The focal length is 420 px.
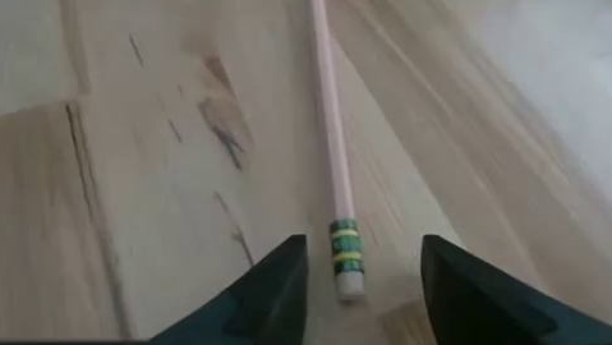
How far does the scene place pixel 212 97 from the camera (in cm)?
15.6

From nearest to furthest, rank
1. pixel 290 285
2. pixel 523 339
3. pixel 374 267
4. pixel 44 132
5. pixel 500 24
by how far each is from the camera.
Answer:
pixel 523 339
pixel 290 285
pixel 374 267
pixel 44 132
pixel 500 24

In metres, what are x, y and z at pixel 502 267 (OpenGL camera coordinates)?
(0.059, -0.028, -0.119)

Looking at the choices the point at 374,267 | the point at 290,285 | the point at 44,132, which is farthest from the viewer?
the point at 44,132

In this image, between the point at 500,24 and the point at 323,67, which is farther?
the point at 500,24

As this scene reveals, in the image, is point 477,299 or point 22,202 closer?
point 477,299

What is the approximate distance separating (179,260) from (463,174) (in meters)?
0.094

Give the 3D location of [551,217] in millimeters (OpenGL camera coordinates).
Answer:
(79, -15, -128)

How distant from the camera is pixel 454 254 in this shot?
0.088m

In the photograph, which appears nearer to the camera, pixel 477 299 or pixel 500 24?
pixel 477 299

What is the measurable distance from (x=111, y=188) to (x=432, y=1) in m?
0.155

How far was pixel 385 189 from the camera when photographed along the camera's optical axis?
0.134m

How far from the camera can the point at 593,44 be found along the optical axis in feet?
0.571

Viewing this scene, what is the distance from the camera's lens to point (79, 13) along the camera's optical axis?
181 millimetres

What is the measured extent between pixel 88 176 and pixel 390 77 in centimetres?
11.3

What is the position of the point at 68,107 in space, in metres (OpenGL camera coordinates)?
(-0.084, 0.023, -0.152)

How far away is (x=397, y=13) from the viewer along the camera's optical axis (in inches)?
7.22

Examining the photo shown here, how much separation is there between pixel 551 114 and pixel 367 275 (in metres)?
0.098

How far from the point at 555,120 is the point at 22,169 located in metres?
0.186

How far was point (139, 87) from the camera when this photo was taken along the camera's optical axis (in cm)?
15.8

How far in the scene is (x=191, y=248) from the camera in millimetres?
123

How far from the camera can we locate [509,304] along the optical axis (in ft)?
0.212
